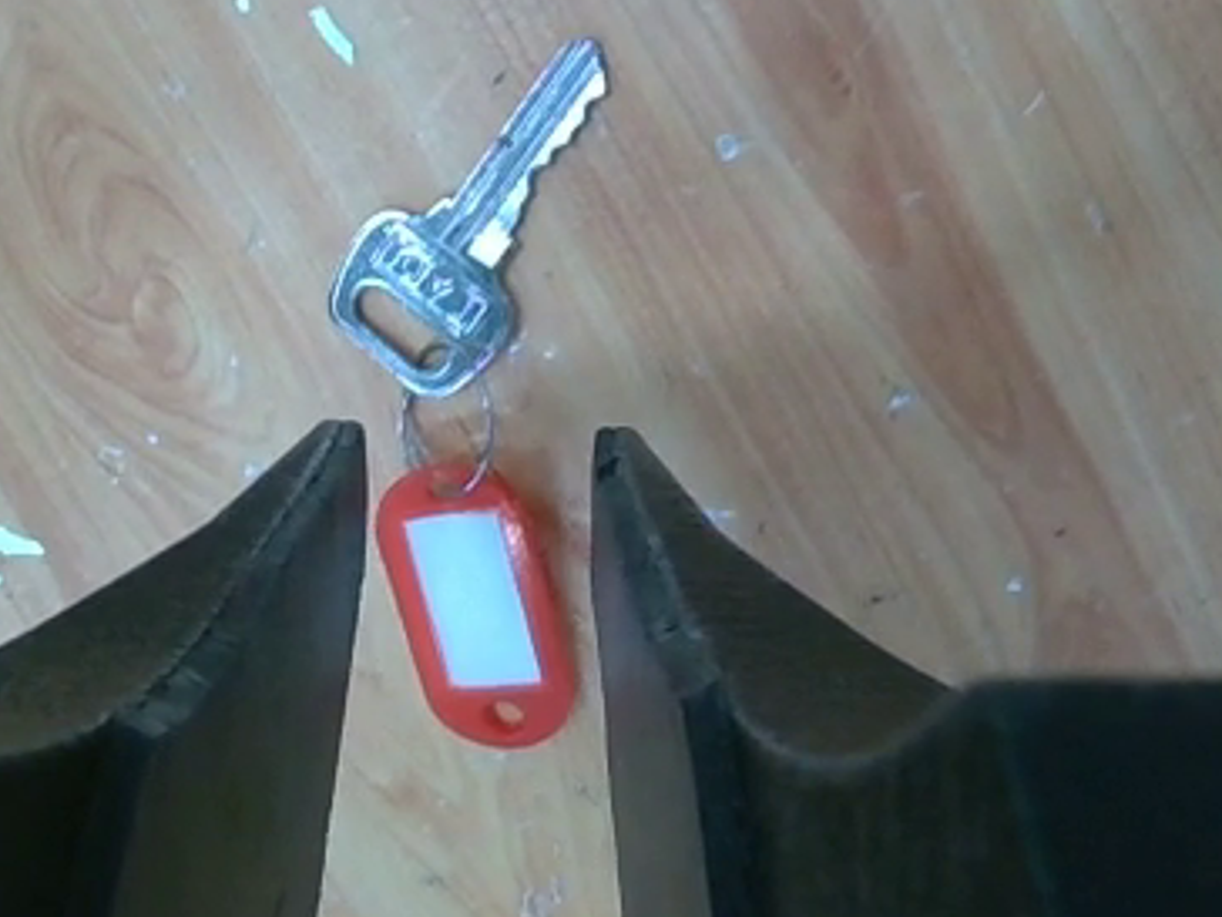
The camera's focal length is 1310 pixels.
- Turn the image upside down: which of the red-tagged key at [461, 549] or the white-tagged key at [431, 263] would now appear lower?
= the white-tagged key
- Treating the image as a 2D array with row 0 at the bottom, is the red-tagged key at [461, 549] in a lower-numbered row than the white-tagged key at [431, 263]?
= yes
